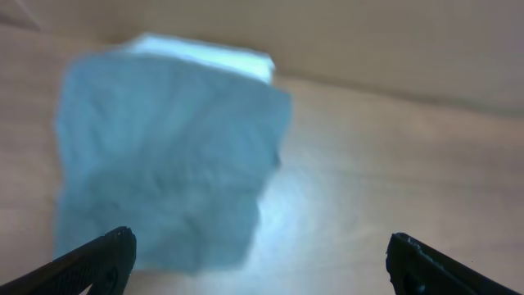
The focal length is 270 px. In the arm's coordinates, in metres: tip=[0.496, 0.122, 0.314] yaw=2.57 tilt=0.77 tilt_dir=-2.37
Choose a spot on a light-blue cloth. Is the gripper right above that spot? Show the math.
Light-blue cloth: at (172, 125)
Going straight down, the gripper lands at: (218, 230)
Error right in the image: about -0.062 m
Error up in the image: about 0.119 m
Image right, in the arm's axes = (cos(yaw), sin(yaw)) = (cos(2.57), sin(2.57)) = (-0.841, 0.541)
Image up, in the arm's axes = (-sin(yaw), cos(yaw)) = (-0.541, -0.841)
Move = error right * image right + error up * image up = -0.062 * (-0.841, 0.541) + 0.119 * (-0.541, -0.841) = (-0.012, -0.134) m
New position = tip + move = (0.496, 0.122) + (-0.012, -0.134) = (0.484, -0.012) m
Distance to move = sqrt((-0.012)^2 + (-0.134)^2) = 0.135 m
Lined up (within 0.02 m)? 0.135 >= 0.02, so no
